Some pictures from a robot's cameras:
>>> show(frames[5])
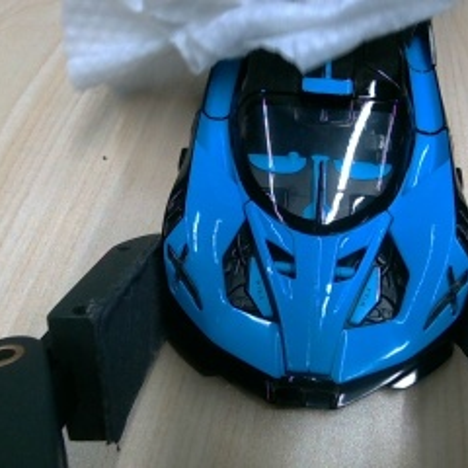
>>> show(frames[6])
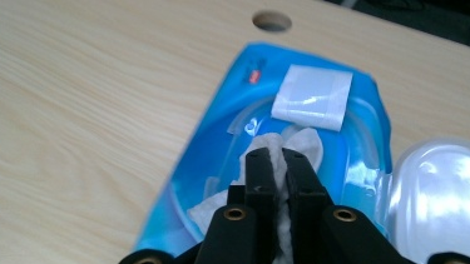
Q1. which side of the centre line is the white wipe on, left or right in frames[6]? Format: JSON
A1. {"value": "right"}

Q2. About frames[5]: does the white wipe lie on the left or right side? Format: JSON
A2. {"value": "left"}

